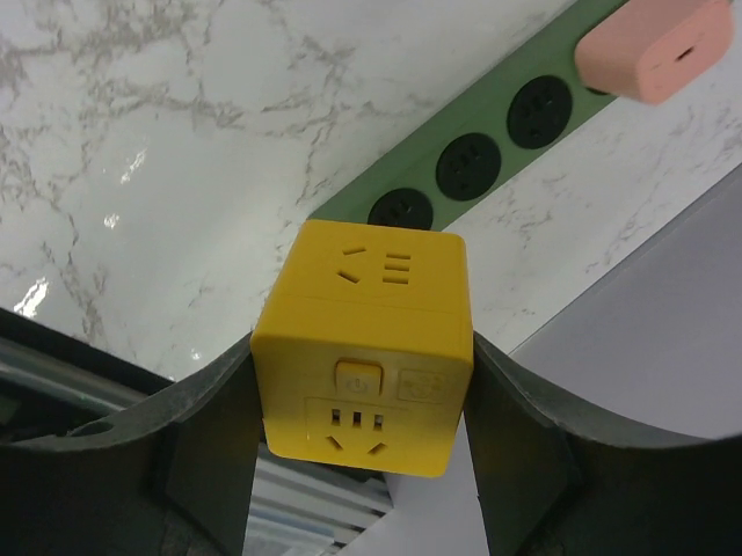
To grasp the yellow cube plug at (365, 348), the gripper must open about 0.06 meters.
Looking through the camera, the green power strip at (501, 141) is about 0.24 meters away.
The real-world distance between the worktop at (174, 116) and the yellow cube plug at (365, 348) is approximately 0.16 meters.
